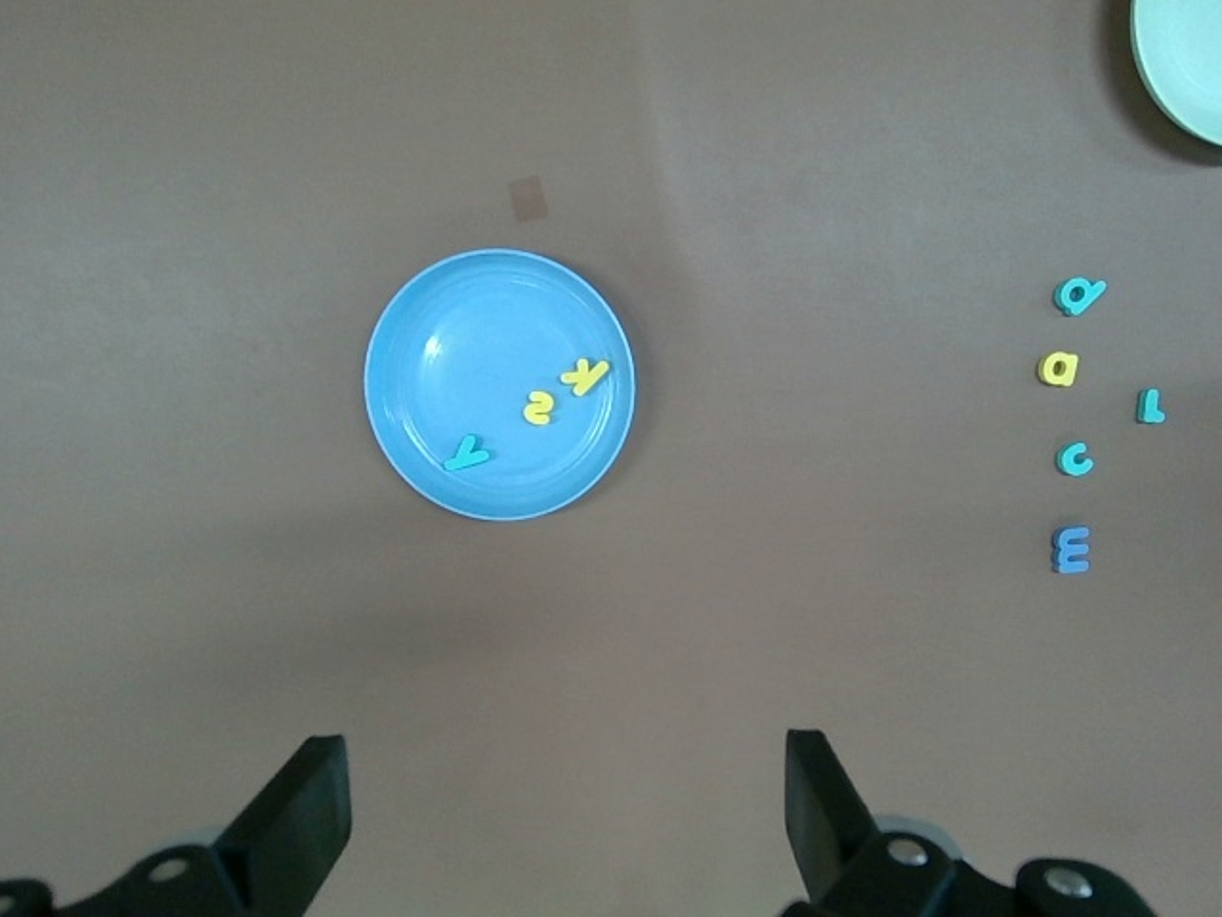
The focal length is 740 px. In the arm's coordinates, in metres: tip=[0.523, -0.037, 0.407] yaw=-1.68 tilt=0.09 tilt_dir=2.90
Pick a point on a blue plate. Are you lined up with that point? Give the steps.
Blue plate: at (489, 415)
Where the gripper would land: (609, 457)
Error right in the picture ≈ -0.091 m
Error up in the picture ≈ 0.030 m
Picture right, in the arm's axes = (cos(yaw), sin(yaw)) = (cos(-1.68), sin(-1.68)) = (-0.109, -0.994)
Picture up, in the arm's axes = (-sin(yaw), cos(yaw)) = (0.994, -0.109)
Move = error right * picture right + error up * picture up = -0.091 * (-0.109, -0.994) + 0.030 * (0.994, -0.109) = (0.040, 0.087) m
Goal = tip + move = (0.523, -0.037) + (0.040, 0.087) = (0.563, 0.050) m
Length of the move = sqrt(0.040^2 + 0.087^2) = 0.096 m
Lined up (within 0.02 m)? 0.096 >= 0.02, so no
